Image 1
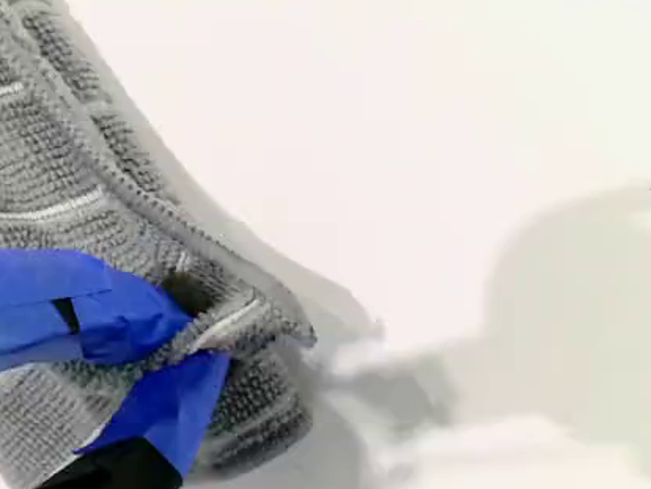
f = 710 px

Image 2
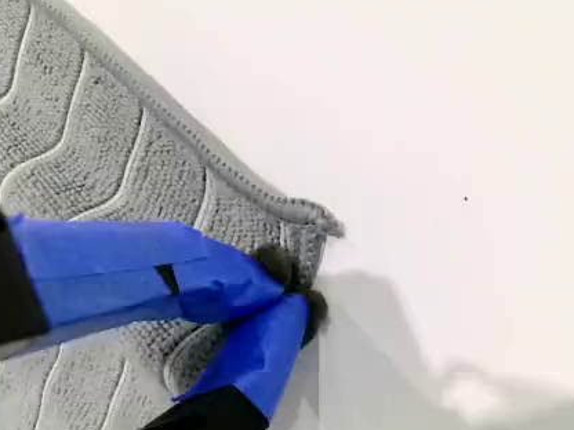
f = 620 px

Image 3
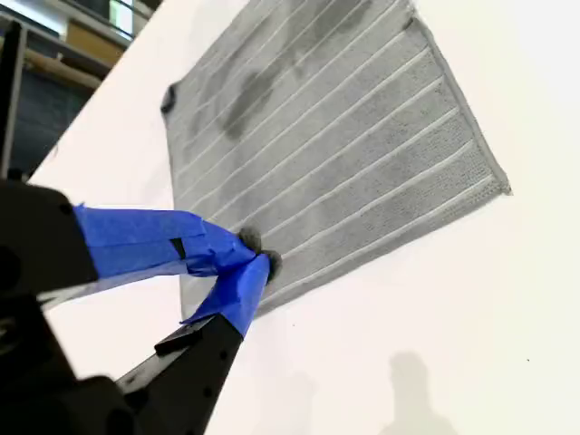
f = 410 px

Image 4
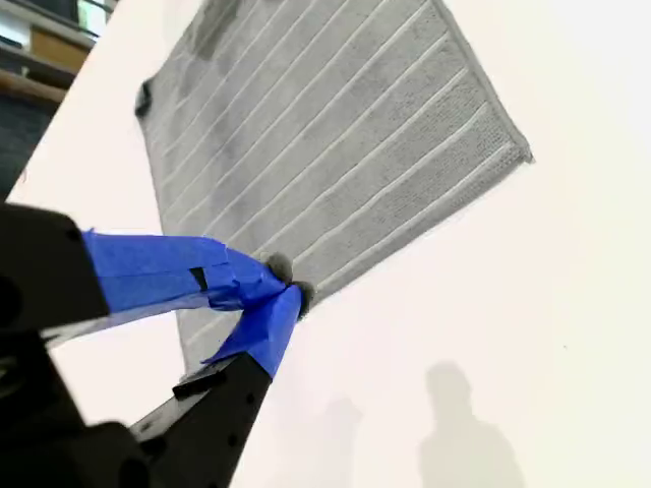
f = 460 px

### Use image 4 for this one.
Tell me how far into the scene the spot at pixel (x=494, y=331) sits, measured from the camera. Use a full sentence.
The distance between the lens and the spot at pixel (x=494, y=331) is 20.5 cm.

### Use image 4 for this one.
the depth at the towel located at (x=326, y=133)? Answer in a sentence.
The distance from the camera to the towel located at (x=326, y=133) comes out to 29.2 cm.

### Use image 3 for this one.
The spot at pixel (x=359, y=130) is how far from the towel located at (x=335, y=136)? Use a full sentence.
The vector from the towel located at (x=335, y=136) to the spot at pixel (x=359, y=130) has a length of 2.0 cm.

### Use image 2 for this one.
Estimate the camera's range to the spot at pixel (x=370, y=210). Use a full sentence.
The spot at pixel (x=370, y=210) has a depth from the camera of 13.1 cm.

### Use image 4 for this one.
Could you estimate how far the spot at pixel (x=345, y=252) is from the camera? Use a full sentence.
The depth at the spot at pixel (x=345, y=252) is 26.7 cm.

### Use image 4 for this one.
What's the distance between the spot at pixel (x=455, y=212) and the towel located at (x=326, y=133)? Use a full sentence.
The 3D distance between the spot at pixel (x=455, y=212) and the towel located at (x=326, y=133) comes to 10.8 cm.

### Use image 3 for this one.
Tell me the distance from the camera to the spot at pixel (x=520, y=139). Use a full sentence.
From the lens, the spot at pixel (x=520, y=139) is about 21.6 cm away.

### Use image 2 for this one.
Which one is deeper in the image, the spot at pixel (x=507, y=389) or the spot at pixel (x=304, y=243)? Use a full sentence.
When the spot at pixel (x=304, y=243) and the spot at pixel (x=507, y=389) are compared by camera distance, the farther is the spot at pixel (x=304, y=243).

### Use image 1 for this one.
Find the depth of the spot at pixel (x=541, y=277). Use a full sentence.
Relative to the camera, the spot at pixel (x=541, y=277) sits at a depth of 14.8 cm.

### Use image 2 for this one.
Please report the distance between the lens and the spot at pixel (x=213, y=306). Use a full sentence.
From the lens, the spot at pixel (x=213, y=306) is about 11.8 cm away.

